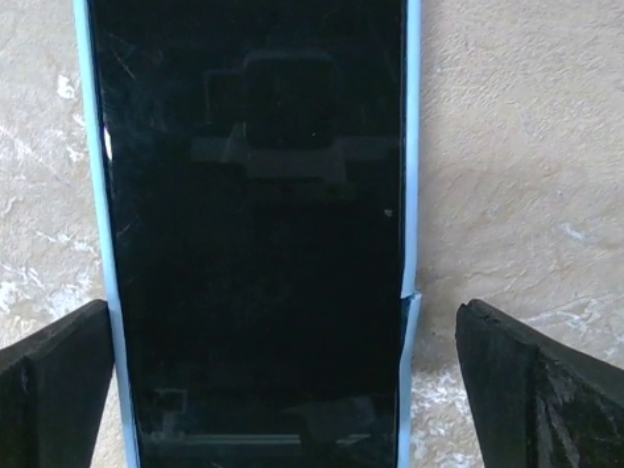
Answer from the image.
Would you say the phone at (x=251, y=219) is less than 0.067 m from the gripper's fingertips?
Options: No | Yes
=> Yes
